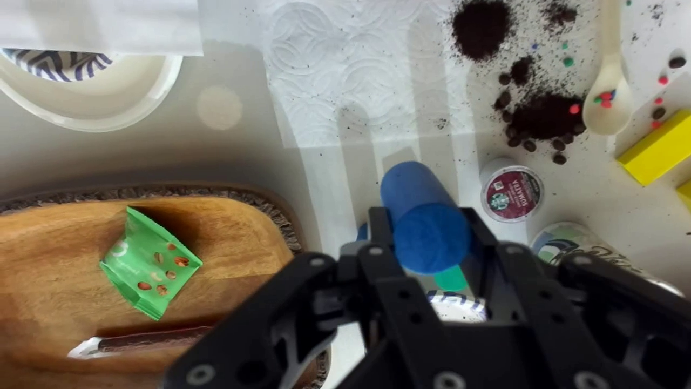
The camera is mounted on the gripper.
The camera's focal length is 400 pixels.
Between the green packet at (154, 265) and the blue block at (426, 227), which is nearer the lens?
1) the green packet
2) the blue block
2)
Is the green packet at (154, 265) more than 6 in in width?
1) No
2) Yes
1)
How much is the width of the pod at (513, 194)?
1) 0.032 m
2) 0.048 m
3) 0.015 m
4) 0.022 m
2)
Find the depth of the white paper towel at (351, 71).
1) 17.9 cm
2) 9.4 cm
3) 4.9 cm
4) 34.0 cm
4)
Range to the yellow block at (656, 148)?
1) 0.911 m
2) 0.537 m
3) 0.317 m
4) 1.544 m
3)
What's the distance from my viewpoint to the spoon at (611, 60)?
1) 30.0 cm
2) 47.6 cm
1)
